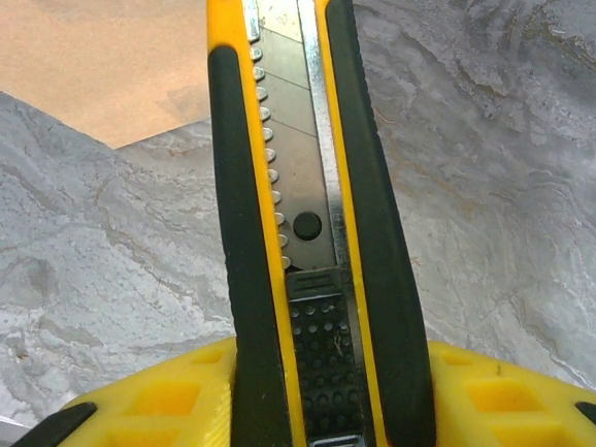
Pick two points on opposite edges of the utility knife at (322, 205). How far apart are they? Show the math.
Physical size: about 3.3 cm
Edges: (219, 213), (395, 201)
Size in pixels = sqrt((395 - 219)^2 + (213 - 201)^2) = 176 px
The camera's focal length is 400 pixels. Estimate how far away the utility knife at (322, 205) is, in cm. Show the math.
Distance from the camera = focal length * physical size / size in pixels = 400 * 3.3 / 176 = 7.5 cm
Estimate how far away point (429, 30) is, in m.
0.267
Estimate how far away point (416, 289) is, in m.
0.075
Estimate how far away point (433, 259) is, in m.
0.250
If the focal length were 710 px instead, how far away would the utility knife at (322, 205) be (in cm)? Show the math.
Distance from the camera = focal length * physical size / size in pixels = 710 * 3.3 / 176 = 13.3 cm
